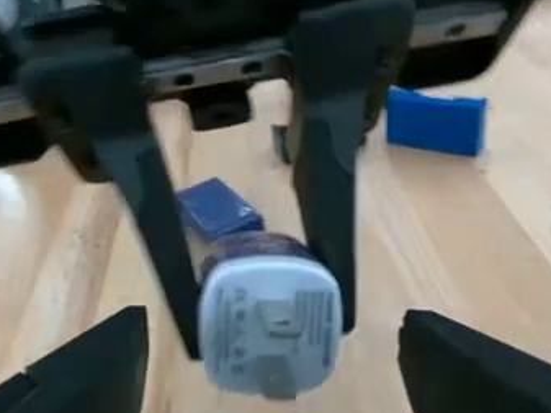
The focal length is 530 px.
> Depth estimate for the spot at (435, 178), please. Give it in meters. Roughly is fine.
0.34 meters
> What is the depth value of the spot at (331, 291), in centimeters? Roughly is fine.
11 centimeters
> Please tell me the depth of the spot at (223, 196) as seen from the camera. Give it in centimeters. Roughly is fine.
33 centimeters
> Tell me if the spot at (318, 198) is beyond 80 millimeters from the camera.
yes
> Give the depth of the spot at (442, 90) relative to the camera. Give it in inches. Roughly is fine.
17 inches
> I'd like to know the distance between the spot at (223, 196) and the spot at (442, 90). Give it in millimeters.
214 millimeters
